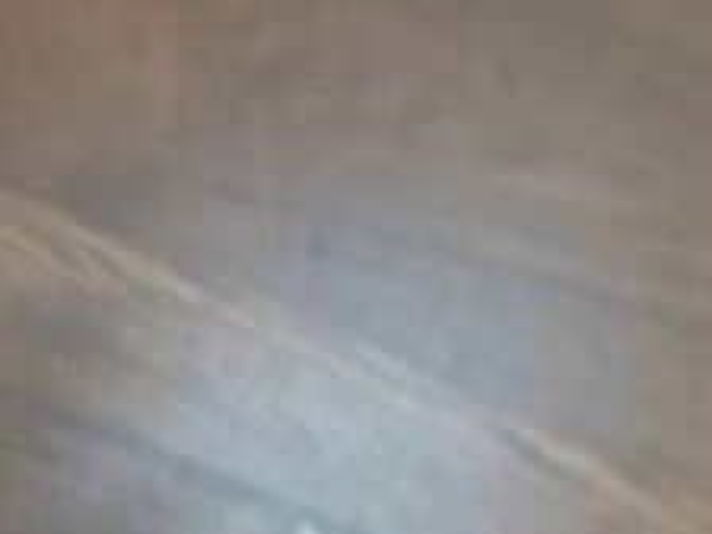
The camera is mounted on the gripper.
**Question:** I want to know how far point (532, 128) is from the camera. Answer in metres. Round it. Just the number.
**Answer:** 0.50

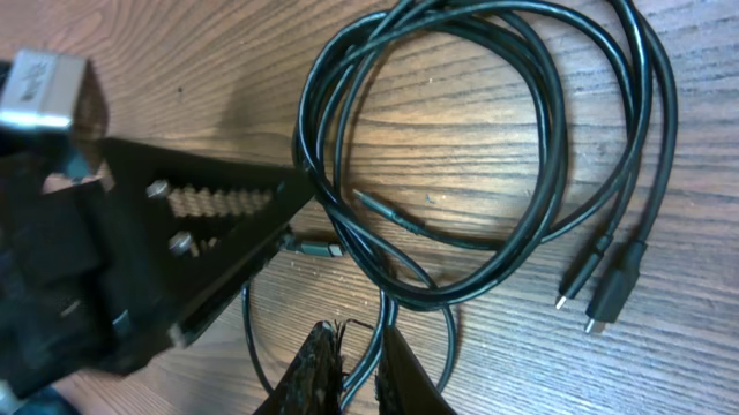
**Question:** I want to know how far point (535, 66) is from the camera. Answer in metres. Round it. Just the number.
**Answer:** 0.15

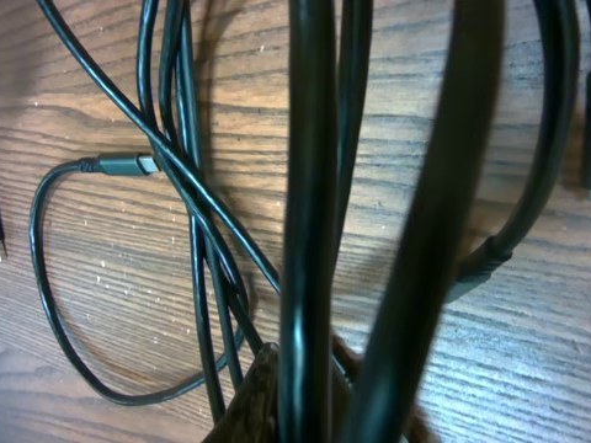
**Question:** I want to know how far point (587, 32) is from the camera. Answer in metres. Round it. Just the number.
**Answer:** 0.10

